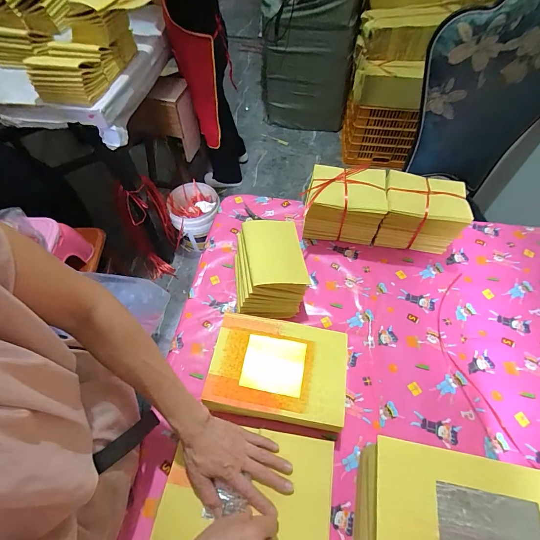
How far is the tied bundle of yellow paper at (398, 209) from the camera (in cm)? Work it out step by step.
Edge pixels: (305, 199), (473, 218)
Actual size ≈ 38.5 cm
Apparent size = √((473 - 305)² + (218 - 199)²) = 169 px
Focal length ≈ 310 px
Depth = focal length · actual size / apparent size = 310 · 38.5 / 169 = 70.6 cm
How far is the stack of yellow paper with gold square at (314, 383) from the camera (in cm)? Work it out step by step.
Edge pixels: (210, 360), (346, 388)
Actual size ≈ 24.8 cm
Apparent size = √((346 - 210)² + (388 - 360)²) = 139 px
Depth = focal length · actual size / apparent size = 310 · 24.8 / 139 = 55.3 cm
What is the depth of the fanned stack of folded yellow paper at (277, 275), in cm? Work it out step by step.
Edge pixels: (272, 220), (272, 318)
Actual size ≈ 20.0 cm
Apparent size = 318 - 220 = 98 px
Depth = focal length · actual size / apparent size = 310 · 20.0 / 98 = 63.3 cm
